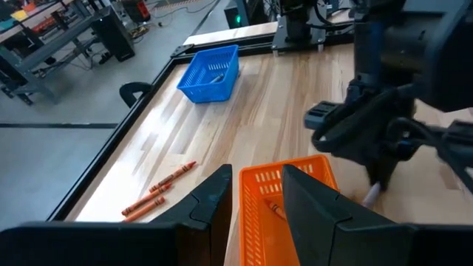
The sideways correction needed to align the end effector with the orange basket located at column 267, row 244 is 2.5 cm to the right.
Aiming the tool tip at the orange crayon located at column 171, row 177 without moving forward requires 12.5 cm to the left and 15.5 cm down.
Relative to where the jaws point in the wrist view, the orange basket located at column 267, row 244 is 17.3 cm down.
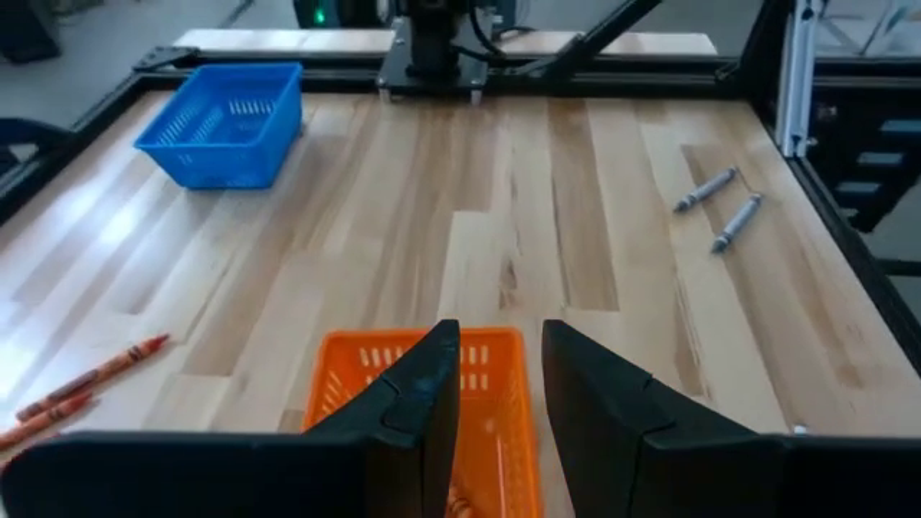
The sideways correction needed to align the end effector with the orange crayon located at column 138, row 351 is 23.5 cm to the left.
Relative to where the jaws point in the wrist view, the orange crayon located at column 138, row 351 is 11.1 cm down.
